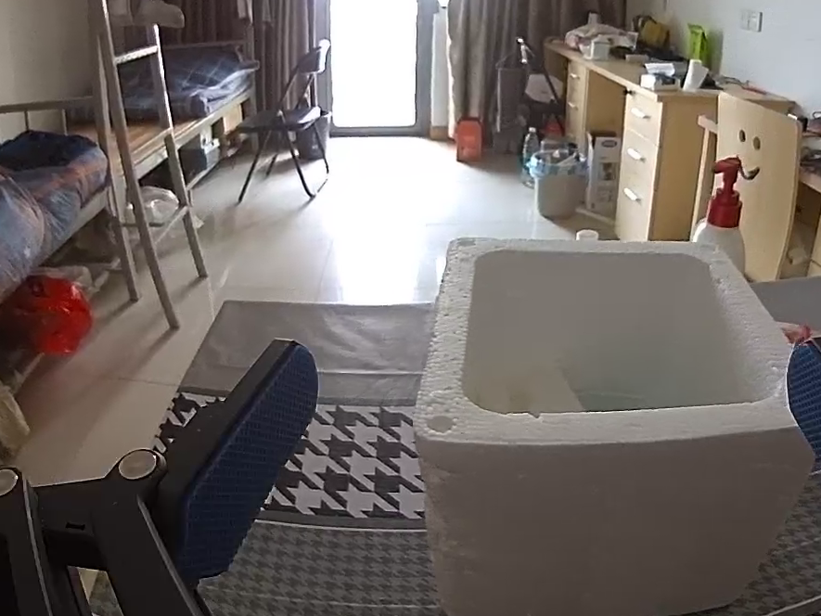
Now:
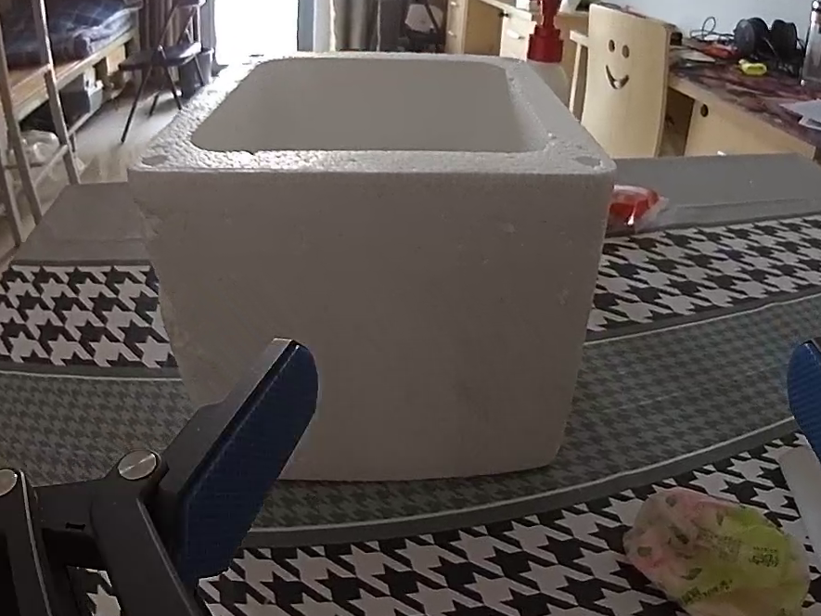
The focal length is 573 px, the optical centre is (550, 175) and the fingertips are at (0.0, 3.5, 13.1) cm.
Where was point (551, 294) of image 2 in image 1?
[773, 500]
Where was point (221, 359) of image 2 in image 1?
[483, 559]
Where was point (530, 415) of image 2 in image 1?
[727, 573]
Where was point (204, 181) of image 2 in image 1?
[496, 450]
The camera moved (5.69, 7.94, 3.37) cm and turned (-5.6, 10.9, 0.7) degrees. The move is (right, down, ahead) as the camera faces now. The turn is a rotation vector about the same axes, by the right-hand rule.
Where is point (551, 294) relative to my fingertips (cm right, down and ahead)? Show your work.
Same point in image 1: (773, 500)
Lens distortion: too large to triangulate
Depth by eye ~ 21.0 cm
Right of the camera = (x - centre x) * depth / focal length = (551 - 550) * 21.0 / 573 = 0.0 cm
Down from the camera = (y - centre y) * depth / focal length = (294 - 175) * 21.0 / 573 = 4.4 cm
Offset = (right, down, depth) - fingertips = (0.0, 4.4, 21.0) - (0.0, 3.5, 13.1) = (0.0, 0.9, 7.9) cm
Is that point where the fingertips would close? no
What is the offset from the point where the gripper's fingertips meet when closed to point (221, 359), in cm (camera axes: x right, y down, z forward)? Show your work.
Same point in image 1: (483, 559)
Lens distortion: too large to triangulate
Depth by eye ~ 18.6 cm
Right of the camera ~ -12.7 cm
Down from the camera ~ 7.1 cm
Offset = (right, down, depth) - fingertips = (-12.7, 7.1, 18.6) - (0.0, 3.5, 13.1) = (-12.7, 3.6, 5.5) cm
Is that point where the fingertips would close? no
